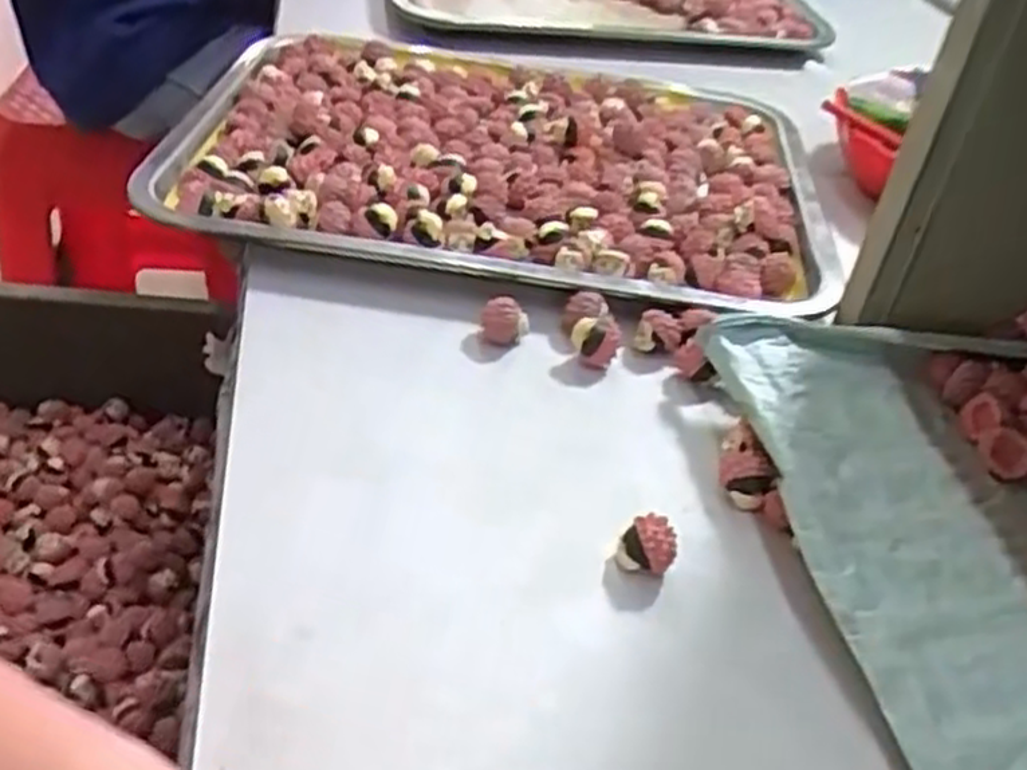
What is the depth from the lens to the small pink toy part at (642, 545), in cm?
33.3
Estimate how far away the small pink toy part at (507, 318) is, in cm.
42.9
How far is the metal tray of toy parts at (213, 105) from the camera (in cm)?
55.4
